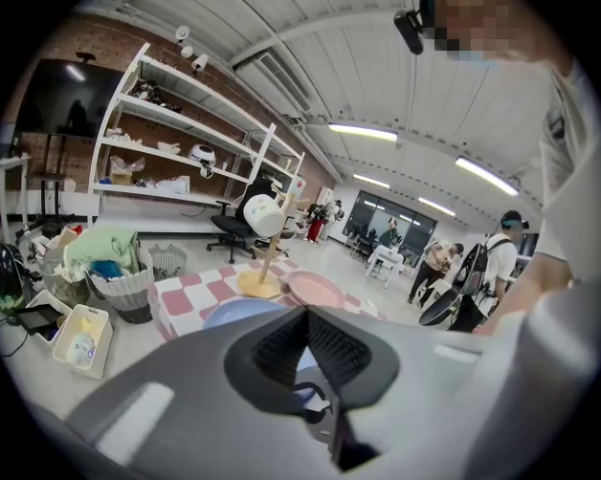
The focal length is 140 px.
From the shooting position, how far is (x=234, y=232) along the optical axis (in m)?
1.559

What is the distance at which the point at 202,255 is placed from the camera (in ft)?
4.988

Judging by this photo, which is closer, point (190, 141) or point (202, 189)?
point (190, 141)

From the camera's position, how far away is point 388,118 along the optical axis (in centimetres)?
166.4

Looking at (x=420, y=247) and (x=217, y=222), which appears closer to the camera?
(x=217, y=222)

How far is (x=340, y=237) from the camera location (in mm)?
5499

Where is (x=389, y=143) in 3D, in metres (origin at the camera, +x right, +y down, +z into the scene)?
(1.815, -1.950, 2.305)

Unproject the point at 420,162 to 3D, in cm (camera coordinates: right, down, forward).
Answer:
(255.9, -165.4, 229.5)

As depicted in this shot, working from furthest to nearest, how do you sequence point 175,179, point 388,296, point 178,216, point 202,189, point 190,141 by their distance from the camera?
1. point 388,296
2. point 202,189
3. point 178,216
4. point 190,141
5. point 175,179

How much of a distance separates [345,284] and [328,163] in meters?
3.455

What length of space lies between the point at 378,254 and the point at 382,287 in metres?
0.725

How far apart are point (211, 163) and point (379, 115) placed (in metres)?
2.634

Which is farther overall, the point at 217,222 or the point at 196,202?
the point at 196,202

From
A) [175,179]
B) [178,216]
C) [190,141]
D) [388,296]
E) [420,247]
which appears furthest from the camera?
[420,247]

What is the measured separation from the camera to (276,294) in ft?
1.516

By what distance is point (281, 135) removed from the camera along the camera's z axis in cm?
269.7

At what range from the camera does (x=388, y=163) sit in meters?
3.108

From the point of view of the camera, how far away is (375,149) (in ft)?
9.197

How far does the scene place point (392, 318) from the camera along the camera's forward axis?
5.757ft

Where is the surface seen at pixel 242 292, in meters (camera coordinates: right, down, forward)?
(-0.180, 0.164, 0.420)

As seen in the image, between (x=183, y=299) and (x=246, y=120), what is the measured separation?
2274 mm

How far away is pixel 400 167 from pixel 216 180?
415.3 centimetres

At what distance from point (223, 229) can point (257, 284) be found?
1.305m
